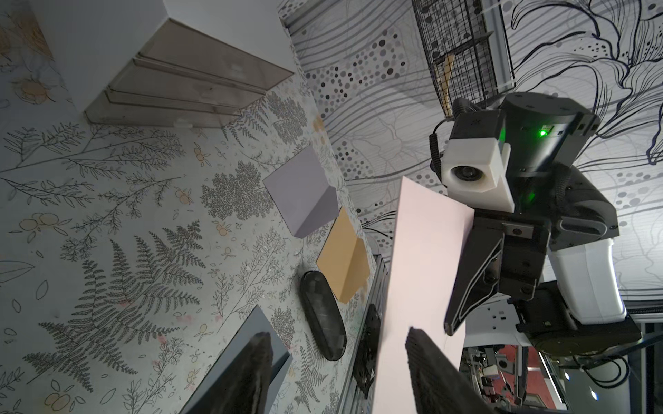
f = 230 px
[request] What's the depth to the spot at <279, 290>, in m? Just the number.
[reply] 0.375
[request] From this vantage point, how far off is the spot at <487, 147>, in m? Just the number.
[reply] 0.145
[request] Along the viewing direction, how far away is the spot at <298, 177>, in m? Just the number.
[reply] 0.494
